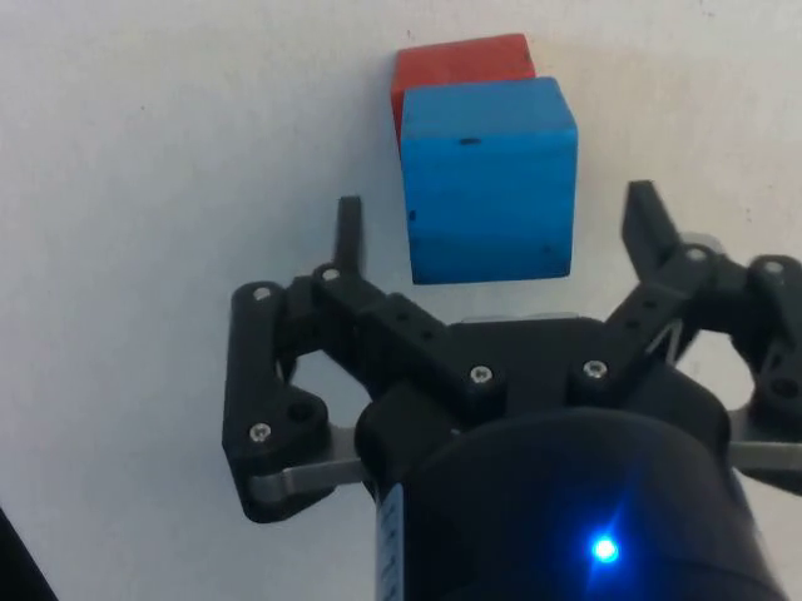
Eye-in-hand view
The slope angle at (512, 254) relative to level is 2 degrees.
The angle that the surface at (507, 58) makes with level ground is 88 degrees.
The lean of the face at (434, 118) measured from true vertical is 1 degree.
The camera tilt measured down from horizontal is 56 degrees.
